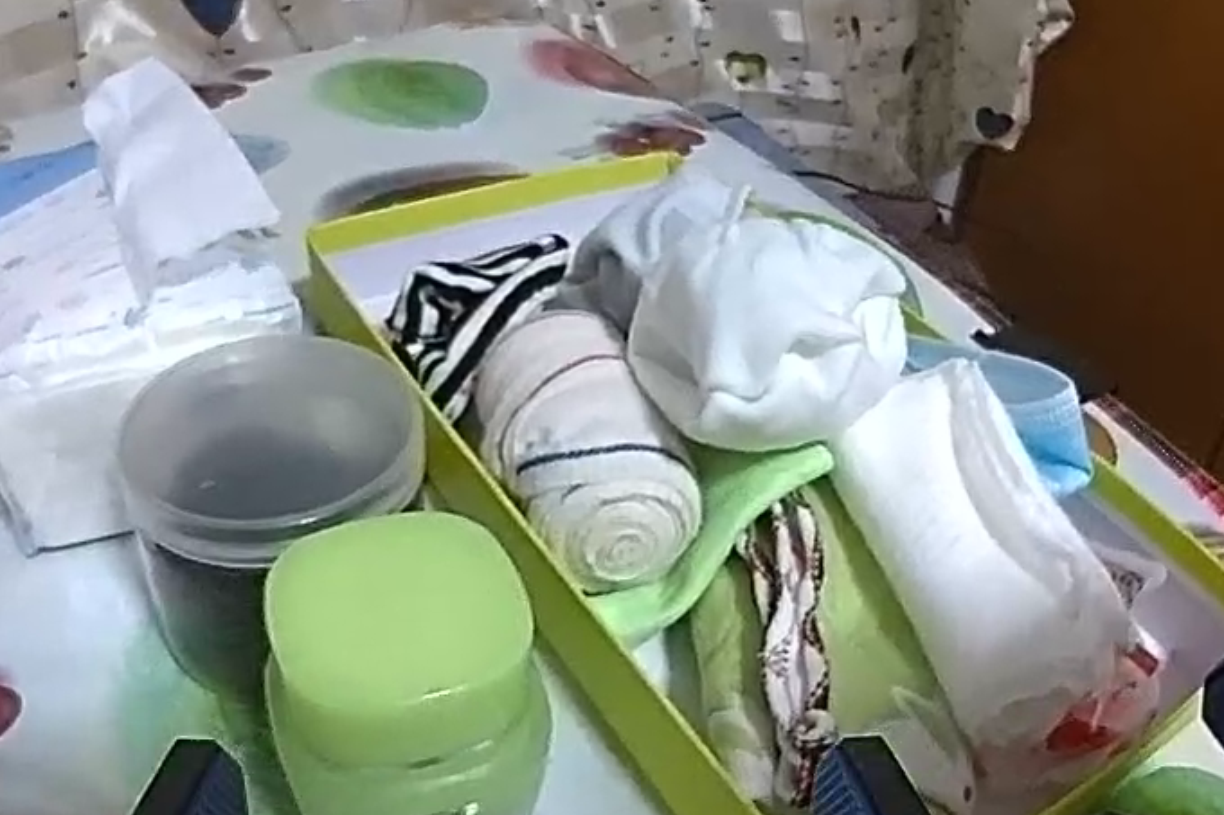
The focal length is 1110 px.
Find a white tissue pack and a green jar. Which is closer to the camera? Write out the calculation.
White tissue pack: at (121, 250), depth ≈ 27.2 cm
Green jar: at (411, 713), depth ≈ 18.4 cm
Comparison: 18.4 < 27.2
Answer: green jar
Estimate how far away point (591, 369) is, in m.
0.262
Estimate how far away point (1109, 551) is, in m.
0.246
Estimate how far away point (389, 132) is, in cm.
50.4
